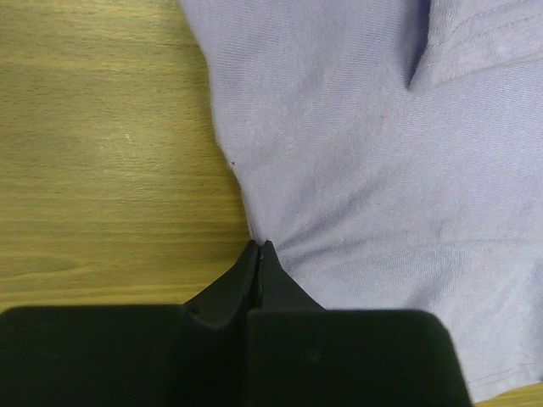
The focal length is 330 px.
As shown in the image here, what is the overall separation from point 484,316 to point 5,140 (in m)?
0.25

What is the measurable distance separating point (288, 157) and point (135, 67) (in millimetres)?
64

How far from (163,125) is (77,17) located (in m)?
0.04

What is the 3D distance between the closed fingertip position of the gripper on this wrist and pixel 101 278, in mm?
76

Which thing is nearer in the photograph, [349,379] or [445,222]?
[349,379]

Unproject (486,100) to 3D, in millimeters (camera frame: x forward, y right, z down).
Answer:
(134, 87, -44)

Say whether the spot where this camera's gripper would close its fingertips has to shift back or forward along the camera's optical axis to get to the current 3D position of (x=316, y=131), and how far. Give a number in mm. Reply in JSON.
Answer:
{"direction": "back", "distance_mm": 20}

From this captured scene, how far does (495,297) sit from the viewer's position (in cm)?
19.0

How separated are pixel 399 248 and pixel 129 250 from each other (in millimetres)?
127

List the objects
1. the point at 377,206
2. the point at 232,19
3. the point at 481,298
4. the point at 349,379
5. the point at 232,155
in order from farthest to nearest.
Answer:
the point at 481,298 → the point at 377,206 → the point at 232,155 → the point at 232,19 → the point at 349,379

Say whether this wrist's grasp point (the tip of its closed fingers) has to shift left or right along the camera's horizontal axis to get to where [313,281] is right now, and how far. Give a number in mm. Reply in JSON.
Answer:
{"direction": "right", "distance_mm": 25}

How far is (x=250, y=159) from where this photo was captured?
13.0 centimetres

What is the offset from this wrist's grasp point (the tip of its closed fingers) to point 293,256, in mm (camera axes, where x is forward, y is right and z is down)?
(5, 15, 6)

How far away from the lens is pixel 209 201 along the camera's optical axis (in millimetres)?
141

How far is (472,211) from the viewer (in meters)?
0.16

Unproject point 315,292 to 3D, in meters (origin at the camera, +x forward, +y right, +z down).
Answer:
(0.168, 0.021, 0.042)

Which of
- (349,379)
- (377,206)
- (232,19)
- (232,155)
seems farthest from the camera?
(377,206)

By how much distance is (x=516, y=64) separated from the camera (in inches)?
5.05

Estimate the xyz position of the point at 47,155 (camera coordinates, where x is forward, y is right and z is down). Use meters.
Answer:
(0.124, -0.085, -0.020)

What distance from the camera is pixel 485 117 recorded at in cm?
13.7

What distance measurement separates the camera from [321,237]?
153mm

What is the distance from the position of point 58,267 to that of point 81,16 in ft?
0.34

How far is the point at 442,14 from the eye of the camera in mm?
110

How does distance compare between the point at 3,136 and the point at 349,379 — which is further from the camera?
the point at 3,136

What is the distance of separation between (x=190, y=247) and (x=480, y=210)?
13.9 cm

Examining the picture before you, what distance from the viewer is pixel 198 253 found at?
0.503 ft

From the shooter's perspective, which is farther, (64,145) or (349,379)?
(64,145)
